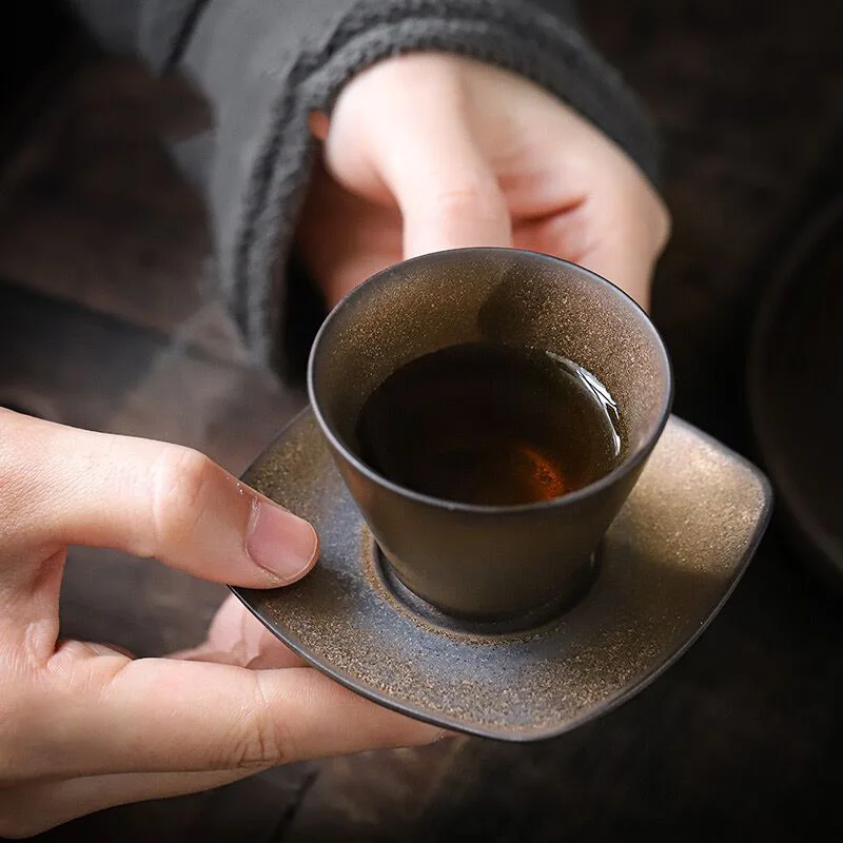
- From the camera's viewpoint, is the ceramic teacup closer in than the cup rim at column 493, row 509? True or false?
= False
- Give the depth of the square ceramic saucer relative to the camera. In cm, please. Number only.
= 27.5
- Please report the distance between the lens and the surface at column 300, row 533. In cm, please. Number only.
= 28.4
